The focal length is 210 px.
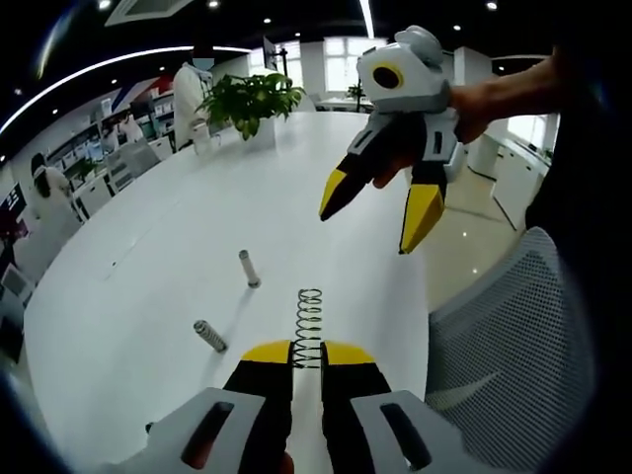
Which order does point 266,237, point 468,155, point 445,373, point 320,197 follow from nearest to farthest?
point 445,373 → point 266,237 → point 320,197 → point 468,155

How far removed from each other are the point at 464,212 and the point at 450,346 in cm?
219.0

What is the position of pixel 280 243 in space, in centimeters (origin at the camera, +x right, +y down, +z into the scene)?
(-4.7, -0.4, 32.7)

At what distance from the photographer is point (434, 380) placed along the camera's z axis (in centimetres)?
17.1

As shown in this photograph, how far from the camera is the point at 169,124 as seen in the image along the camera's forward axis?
354.2cm

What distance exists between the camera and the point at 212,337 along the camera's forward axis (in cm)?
18.0

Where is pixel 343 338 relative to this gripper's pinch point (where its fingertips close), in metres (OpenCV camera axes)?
(0.032, 0.042, 0.095)

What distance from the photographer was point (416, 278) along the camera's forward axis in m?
0.26

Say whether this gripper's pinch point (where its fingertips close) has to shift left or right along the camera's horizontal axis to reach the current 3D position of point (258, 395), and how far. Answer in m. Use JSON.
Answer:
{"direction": "left", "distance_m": 0.022}

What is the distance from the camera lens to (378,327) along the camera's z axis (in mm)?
216

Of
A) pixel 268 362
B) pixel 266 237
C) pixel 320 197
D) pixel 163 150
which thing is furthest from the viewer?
pixel 163 150

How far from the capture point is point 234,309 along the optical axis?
0.24 m

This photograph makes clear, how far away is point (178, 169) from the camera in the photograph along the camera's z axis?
70.4 cm

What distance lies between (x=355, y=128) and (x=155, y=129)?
382.7 centimetres

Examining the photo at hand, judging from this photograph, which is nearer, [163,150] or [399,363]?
[399,363]

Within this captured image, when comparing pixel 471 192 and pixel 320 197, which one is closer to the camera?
pixel 320 197

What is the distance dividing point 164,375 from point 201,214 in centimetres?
33.8

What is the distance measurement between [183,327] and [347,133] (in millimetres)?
966

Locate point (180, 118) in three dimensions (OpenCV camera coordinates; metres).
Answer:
(-0.920, -0.897, 1.058)

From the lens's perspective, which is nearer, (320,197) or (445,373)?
(445,373)

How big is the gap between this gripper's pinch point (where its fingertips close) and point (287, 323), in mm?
120

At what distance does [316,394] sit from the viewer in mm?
166

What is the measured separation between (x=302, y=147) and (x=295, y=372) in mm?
713

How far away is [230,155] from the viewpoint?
72.5cm

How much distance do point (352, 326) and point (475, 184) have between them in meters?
3.25

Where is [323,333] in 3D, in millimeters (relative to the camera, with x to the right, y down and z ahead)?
(14, 96, 216)

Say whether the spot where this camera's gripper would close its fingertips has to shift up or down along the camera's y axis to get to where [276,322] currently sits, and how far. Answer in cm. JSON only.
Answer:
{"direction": "down", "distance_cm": 3.0}
